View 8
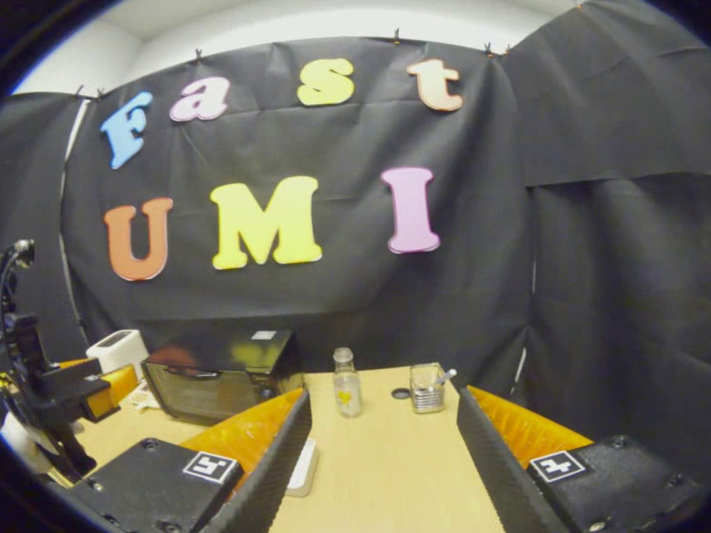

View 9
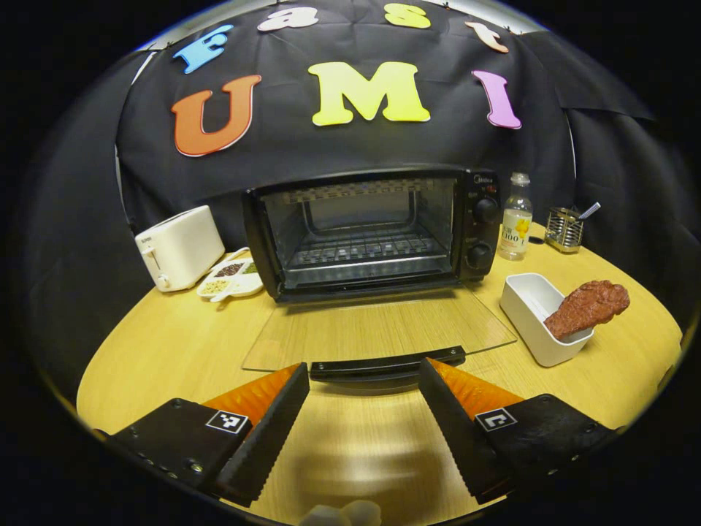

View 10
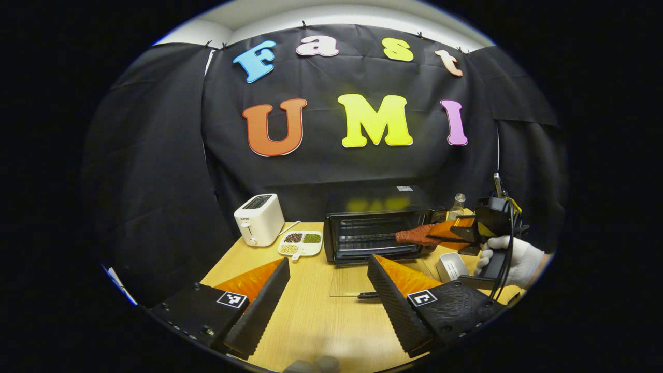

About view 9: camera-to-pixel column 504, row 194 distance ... 0.667 m.
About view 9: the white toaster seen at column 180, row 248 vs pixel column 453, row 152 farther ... Pixel column 453, row 152.
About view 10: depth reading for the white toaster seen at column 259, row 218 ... 0.533 m.
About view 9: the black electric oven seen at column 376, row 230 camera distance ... 0.495 m.
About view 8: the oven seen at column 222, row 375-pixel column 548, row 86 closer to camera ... The oven seen at column 222, row 375.
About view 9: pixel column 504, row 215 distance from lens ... 0.374 m.
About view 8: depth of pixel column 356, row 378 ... 0.595 m.
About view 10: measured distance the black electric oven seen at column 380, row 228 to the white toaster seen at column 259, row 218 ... 0.443 m.
